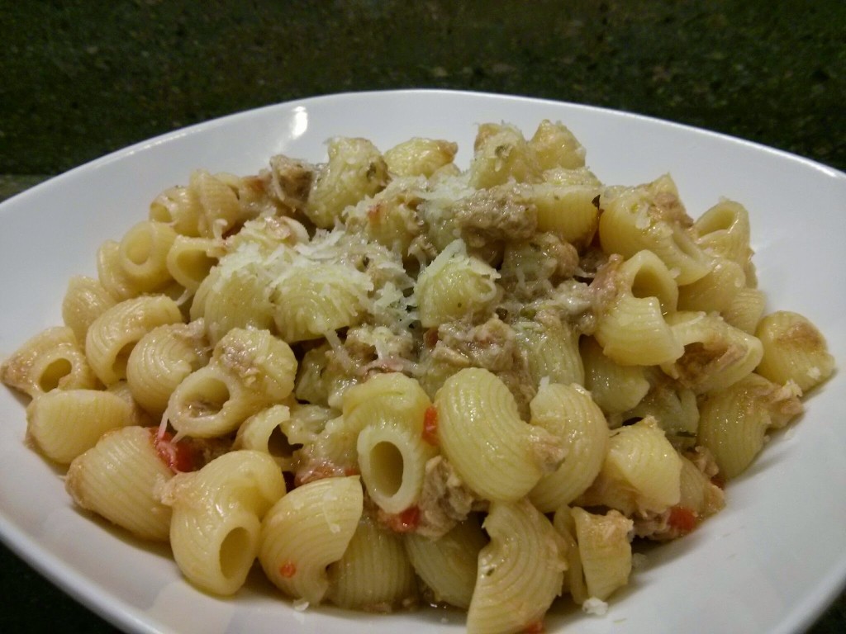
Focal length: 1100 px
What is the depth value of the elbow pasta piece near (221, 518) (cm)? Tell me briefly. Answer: Looks like 19.7 cm.
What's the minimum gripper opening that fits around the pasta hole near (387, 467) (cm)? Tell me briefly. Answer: 0.6 cm or so.
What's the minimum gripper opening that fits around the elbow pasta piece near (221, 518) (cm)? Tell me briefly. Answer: Best guess: 1.9 cm.
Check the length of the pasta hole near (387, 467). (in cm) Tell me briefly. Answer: About 1.0 cm, I think.
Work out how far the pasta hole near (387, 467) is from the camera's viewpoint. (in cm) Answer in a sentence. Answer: That's 20.9 cm.
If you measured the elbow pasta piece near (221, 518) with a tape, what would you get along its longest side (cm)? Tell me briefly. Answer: Looks like 2.6 cm.
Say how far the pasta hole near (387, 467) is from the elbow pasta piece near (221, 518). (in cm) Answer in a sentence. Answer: I get 3.2 cm.
